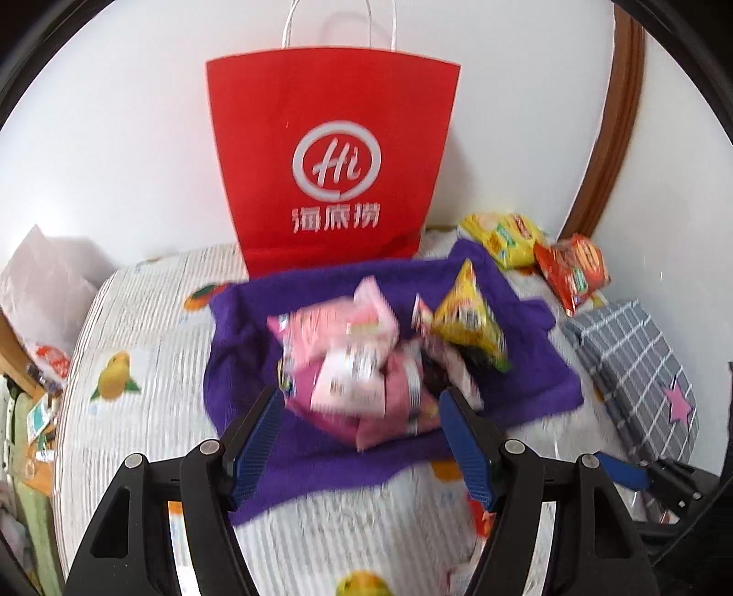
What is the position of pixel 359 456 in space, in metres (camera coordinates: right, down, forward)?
(-0.001, 0.101, 0.188)

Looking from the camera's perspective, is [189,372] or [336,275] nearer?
[189,372]

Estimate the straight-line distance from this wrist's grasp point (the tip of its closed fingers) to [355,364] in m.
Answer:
0.072

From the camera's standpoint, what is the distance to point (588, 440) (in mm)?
222

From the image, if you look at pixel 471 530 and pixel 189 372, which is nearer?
pixel 471 530

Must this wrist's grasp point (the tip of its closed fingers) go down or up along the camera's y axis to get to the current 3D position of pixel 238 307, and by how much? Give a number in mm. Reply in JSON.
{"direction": "up", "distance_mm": 45}

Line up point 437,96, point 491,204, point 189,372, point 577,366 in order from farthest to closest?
point 491,204, point 577,366, point 189,372, point 437,96

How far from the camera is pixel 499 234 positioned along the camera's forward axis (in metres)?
0.372

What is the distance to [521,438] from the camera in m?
0.230

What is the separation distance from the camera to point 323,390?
196 mm

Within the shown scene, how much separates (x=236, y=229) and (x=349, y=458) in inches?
10.05

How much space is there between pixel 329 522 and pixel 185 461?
0.170 meters

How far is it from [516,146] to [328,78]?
377mm

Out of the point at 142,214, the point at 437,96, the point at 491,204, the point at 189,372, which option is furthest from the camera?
the point at 491,204

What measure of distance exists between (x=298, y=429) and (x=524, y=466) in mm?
196

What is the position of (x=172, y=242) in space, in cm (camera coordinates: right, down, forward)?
(-30.2, -12.2, 36.8)

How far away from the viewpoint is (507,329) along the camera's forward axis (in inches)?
12.29

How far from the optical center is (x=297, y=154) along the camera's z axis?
22.2cm

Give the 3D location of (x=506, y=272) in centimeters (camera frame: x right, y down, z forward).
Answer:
(23.1, -7.3, 40.2)

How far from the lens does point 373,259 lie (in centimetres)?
35.2

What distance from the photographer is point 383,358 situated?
20.9 cm

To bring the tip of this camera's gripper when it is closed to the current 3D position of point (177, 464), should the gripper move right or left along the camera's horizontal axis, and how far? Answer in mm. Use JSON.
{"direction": "left", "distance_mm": 57}

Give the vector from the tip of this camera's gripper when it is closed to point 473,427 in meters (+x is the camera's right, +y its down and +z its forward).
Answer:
(0.037, 0.002, -0.047)

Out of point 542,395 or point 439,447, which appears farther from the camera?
point 542,395

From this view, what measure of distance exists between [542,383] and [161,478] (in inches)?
12.46

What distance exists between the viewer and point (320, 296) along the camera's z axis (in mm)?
314

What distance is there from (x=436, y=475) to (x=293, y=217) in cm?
28.5
